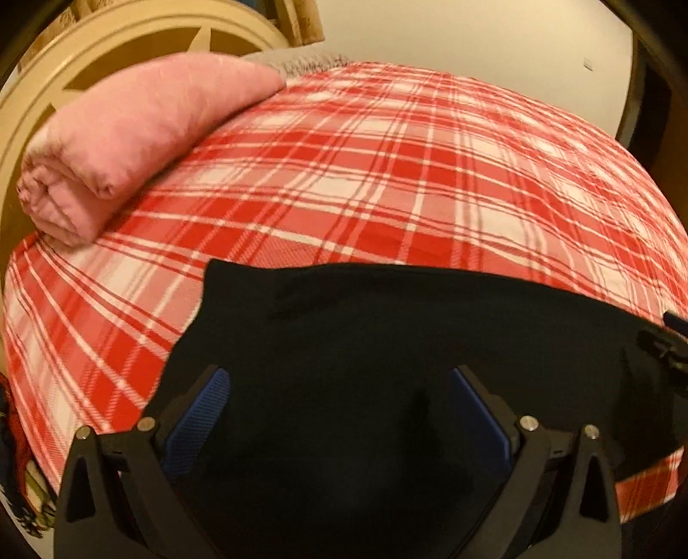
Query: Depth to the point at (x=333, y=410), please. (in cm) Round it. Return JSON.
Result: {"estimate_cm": 13}
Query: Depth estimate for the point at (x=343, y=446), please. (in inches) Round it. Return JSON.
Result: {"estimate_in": 5}
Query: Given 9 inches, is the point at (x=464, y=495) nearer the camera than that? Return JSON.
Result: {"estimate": true}
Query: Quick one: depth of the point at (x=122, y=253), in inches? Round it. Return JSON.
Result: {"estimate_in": 9}
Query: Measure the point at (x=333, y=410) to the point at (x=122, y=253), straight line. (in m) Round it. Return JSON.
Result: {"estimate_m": 0.28}
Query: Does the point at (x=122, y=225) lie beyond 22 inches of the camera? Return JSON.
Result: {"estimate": false}
